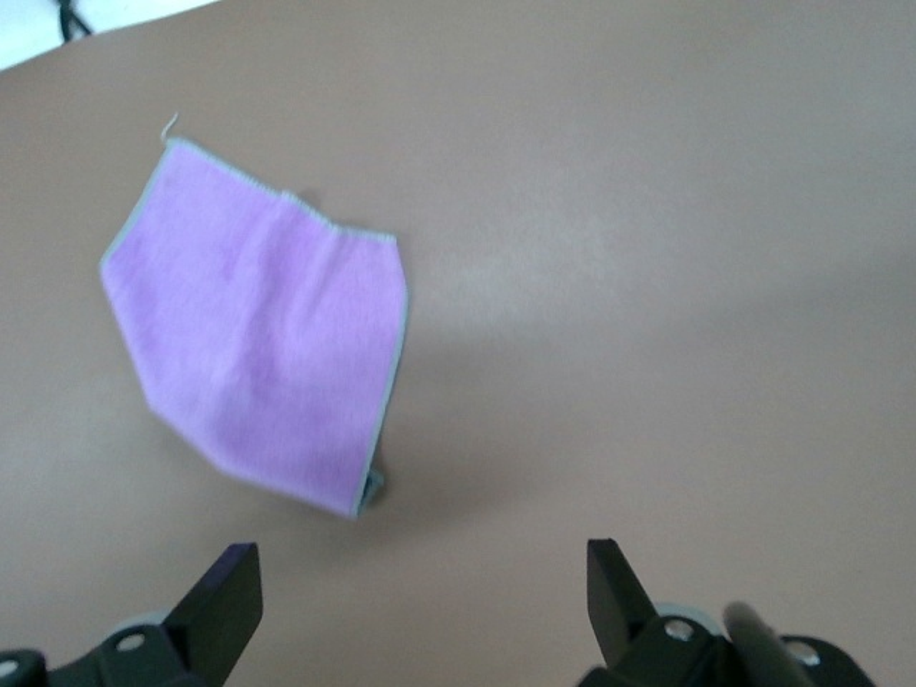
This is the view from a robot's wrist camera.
For the fingertips to be even with the cloth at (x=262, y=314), the arm must advance 0.22 m.
In the plane at right angles to the fingers, the tool must move to align with the cloth by 0.12 m to the left and 0.06 m up.
